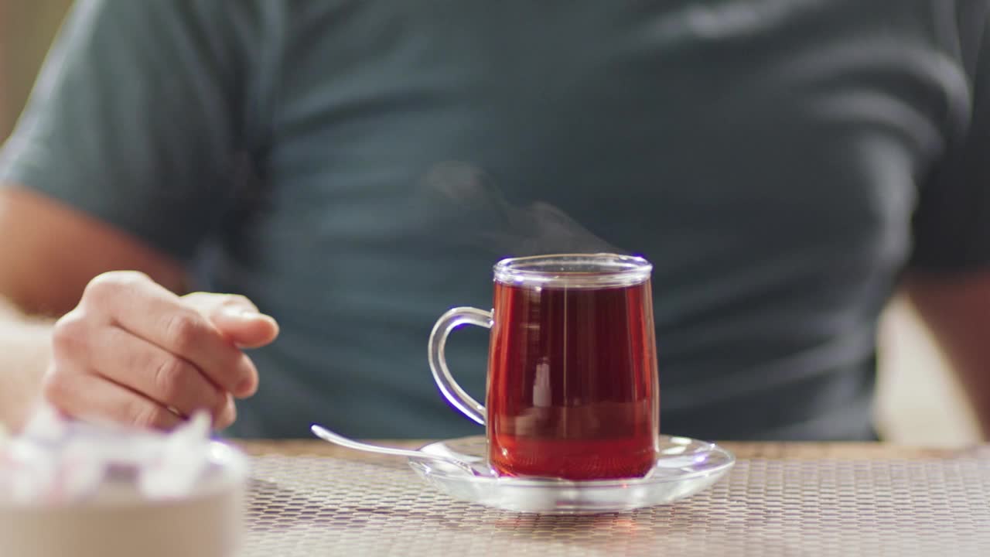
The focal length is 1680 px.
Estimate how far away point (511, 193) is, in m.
1.057
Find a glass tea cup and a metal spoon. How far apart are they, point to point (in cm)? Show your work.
Glass tea cup: pixel (564, 367), depth ≈ 68.5 cm
Metal spoon: pixel (393, 451), depth ≈ 72.8 cm
Difference in the image plane ≈ 8.2 cm
Depth difference = 72.8 - 68.5 = 4.3 cm
Distance = √(difference in the image plane² + depth difference²) = √(8.2² + 4.3²) = 9.3 cm
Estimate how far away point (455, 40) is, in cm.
107.2
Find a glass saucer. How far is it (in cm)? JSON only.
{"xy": [569, 494], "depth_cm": 66.9}
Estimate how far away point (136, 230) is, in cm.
108.0
